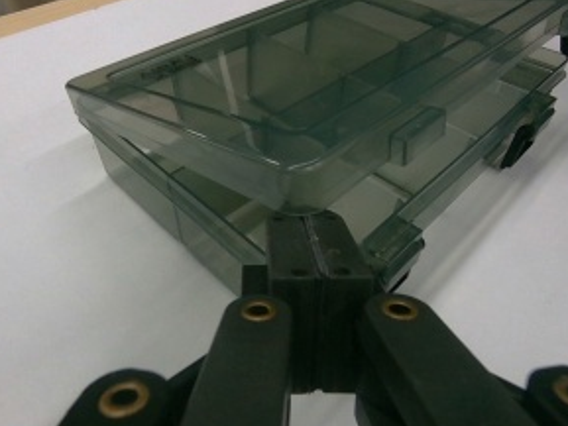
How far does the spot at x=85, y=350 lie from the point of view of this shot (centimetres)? Looks like 14.0 centimetres.
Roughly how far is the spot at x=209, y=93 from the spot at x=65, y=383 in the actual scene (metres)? Around 0.136 metres, point to point.
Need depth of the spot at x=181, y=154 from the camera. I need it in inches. Its depth is about 5.4 inches.
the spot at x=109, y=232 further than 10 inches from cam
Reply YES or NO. NO.
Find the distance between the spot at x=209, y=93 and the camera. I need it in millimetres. Estimated at 202 millimetres.
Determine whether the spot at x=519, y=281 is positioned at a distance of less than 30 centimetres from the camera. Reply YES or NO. YES.
